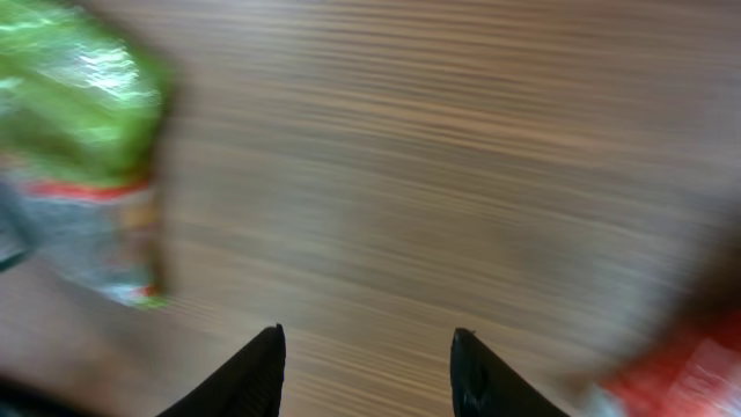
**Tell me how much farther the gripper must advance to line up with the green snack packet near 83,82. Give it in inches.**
3.7in

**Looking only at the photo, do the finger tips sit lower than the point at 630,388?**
No

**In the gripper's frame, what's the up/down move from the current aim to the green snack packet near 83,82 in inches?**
Up: 2.1in

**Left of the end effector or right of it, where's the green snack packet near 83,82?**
Left

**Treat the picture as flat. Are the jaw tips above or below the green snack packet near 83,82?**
Below

